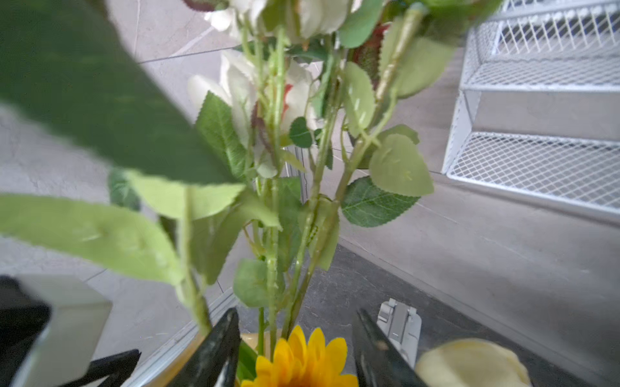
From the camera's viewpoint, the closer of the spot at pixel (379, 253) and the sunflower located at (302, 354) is the sunflower located at (302, 354).
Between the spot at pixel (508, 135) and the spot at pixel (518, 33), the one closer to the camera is the spot at pixel (518, 33).
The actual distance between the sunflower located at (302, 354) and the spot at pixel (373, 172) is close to 10.5 cm.
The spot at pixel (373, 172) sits 12.0 cm from the camera.
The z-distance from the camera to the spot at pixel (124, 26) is 29.1 cm.
